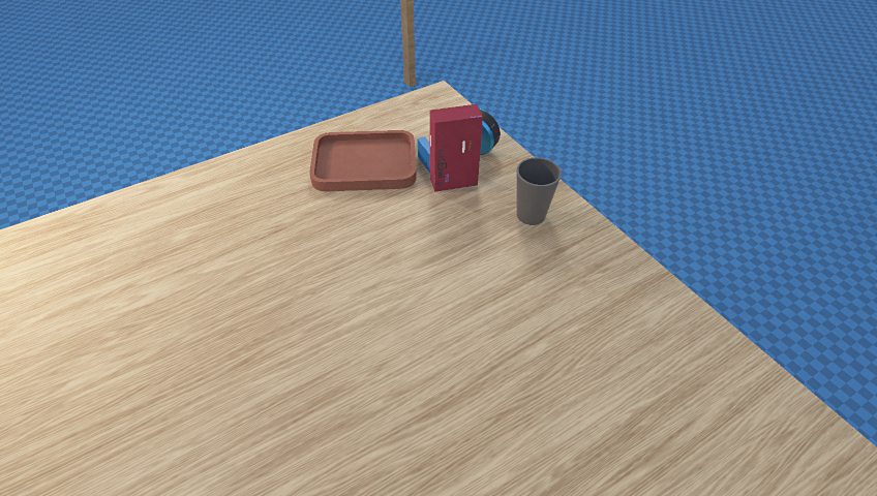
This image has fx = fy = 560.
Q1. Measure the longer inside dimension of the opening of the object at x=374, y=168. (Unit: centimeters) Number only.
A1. 18

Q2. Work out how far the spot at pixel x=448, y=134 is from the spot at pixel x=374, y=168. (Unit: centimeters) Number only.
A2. 18

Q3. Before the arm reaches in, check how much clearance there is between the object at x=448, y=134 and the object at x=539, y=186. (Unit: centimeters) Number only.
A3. 8

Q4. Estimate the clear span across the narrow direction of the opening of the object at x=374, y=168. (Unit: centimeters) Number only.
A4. 13

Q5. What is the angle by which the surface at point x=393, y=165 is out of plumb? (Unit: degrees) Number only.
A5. 90

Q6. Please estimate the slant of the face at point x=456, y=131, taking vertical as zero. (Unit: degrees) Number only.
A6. 0

